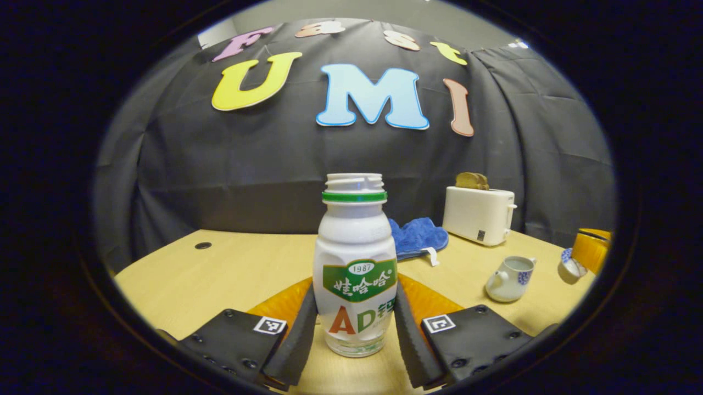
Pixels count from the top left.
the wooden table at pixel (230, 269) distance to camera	29.2 centimeters
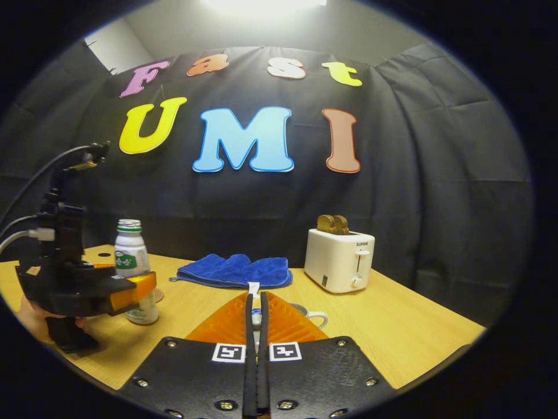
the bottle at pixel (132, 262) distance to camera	17.6 centimeters
